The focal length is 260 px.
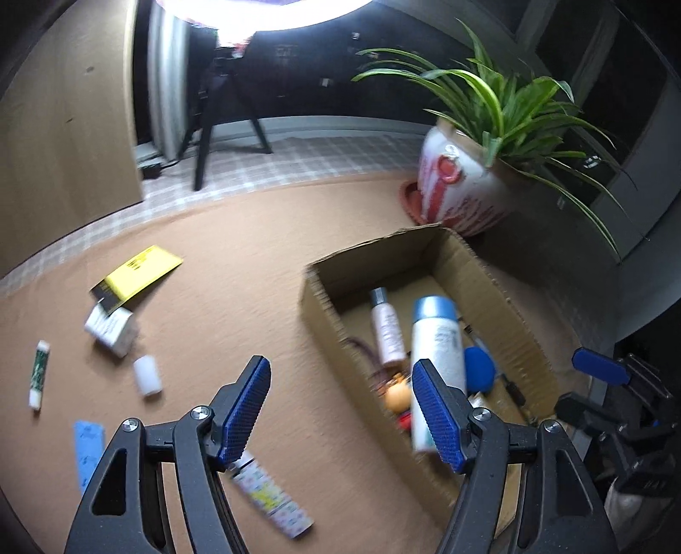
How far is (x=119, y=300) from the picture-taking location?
0.176m

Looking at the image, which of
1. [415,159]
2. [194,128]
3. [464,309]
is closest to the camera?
[464,309]

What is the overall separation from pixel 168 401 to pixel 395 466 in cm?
19.3

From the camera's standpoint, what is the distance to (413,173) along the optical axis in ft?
1.450

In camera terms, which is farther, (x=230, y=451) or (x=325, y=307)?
(x=325, y=307)

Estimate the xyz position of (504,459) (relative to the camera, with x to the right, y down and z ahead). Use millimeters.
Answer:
(45, 47, 51)

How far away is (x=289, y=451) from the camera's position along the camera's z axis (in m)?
0.173

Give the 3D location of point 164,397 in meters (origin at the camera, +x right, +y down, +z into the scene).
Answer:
(-0.145, 0.087, 0.166)

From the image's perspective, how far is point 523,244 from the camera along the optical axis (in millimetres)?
429

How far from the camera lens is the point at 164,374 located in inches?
6.93

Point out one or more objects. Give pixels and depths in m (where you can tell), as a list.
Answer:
- patterned tube (273, 499): 0.140 m
- yellow packet (136, 272): 0.203 m
- small white cylinder (148, 376): 0.161 m
- blue cap (435, 308): 0.234 m
- white carton (111, 328)
- open cardboard box (502, 301): 0.233 m

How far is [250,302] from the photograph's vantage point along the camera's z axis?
0.233m

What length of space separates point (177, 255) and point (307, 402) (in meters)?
0.198

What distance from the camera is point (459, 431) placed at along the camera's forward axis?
67 mm

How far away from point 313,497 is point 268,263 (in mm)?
221

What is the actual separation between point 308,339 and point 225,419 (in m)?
0.158

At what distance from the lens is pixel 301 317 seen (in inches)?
9.36

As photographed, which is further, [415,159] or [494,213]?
[415,159]
